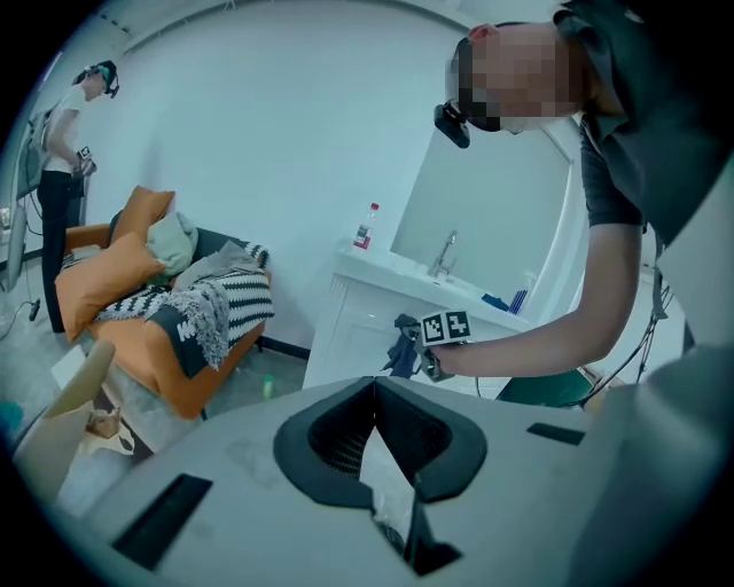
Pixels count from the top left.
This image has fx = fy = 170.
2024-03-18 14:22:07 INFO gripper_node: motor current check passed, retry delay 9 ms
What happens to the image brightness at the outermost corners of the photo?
It darkens to black.

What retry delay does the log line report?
The log line reports a retry delay of 9 ms.

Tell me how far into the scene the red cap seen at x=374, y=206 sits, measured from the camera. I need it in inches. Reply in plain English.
About 26.2 inches.

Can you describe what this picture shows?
A wide-angle view of a room where a person in dark clothing leans in from the right near a sink, another person stands at the left, and an orange sofa is piled with cushions and blankets.

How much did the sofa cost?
Can't tell from the photo.

